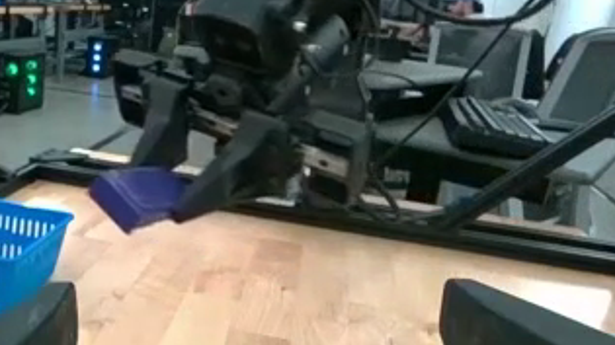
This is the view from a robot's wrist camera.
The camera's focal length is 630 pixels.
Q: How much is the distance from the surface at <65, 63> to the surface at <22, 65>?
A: 85.9 centimeters
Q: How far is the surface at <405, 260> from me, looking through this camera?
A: 70.0 centimeters
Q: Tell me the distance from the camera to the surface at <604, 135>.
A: 74.6 centimeters
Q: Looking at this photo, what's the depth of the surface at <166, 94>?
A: 38.3 centimeters
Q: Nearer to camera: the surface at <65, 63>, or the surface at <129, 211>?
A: the surface at <129, 211>
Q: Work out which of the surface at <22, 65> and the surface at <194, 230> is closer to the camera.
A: the surface at <194, 230>
